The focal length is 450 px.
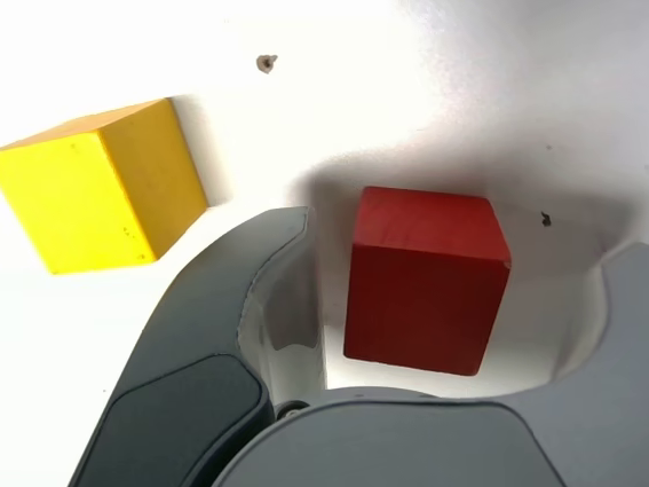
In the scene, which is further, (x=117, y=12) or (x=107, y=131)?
(x=117, y=12)

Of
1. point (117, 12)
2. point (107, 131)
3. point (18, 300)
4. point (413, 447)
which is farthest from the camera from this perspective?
point (18, 300)

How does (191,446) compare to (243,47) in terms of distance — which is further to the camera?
(243,47)

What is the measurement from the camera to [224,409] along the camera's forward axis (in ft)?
0.213

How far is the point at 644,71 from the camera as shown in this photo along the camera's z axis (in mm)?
121

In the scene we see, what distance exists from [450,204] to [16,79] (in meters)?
0.153

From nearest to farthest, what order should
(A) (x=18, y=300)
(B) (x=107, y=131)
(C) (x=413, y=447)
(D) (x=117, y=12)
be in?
(C) (x=413, y=447) < (B) (x=107, y=131) < (D) (x=117, y=12) < (A) (x=18, y=300)

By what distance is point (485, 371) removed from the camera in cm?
17.9

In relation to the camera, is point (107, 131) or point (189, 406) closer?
point (189, 406)

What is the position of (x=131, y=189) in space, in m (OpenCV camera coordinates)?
(-0.053, -0.015, 0.121)

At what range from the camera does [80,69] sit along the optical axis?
0.478 ft

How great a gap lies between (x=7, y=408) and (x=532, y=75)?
30.9 centimetres

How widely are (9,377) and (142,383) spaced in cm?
22.5

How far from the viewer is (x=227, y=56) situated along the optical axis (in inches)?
5.37

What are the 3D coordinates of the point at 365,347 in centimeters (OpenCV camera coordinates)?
(1.2, 3.0, 12.8)

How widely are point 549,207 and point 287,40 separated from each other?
0.315 feet

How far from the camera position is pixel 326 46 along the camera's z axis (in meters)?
0.131

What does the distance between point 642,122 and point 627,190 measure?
0.021 meters

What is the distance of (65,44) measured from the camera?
142 millimetres

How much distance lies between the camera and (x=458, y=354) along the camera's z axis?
0.123m

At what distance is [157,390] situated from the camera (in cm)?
6.9

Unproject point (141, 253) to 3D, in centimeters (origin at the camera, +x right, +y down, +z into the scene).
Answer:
(-5.3, 0.3, 12.7)

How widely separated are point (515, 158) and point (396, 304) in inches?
2.36
